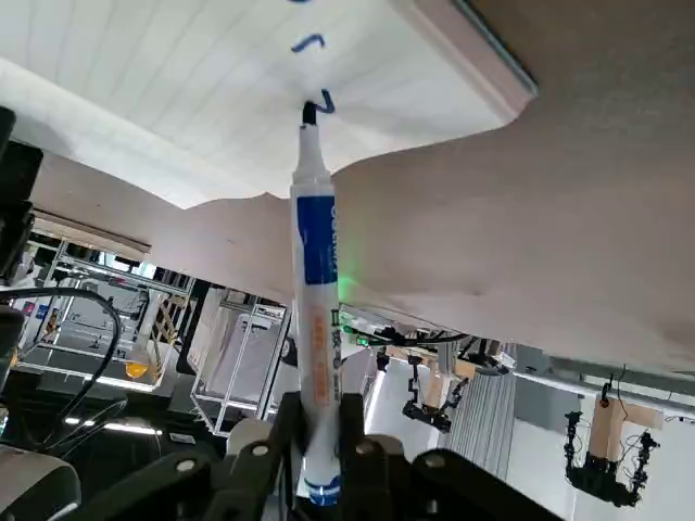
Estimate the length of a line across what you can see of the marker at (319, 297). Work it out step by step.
True size ≈ 1.3 cm
Opposite edges: (294, 298), (338, 297)
Apparent size = √((338 − 294)² + (298 − 297)²) = 44 px
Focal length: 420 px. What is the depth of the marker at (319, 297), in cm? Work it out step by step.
Depth = focal length × true size ÷ apparent size = 420 × 1.3 ÷ 44 = 12.4 cm
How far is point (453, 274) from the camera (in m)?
0.338
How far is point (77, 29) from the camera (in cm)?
11.9
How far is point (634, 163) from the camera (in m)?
0.131
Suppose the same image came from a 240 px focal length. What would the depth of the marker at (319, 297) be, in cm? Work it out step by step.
Depth = focal length × true size ÷ apparent size = 240 × 1.3 ÷ 44 = 7.1 cm
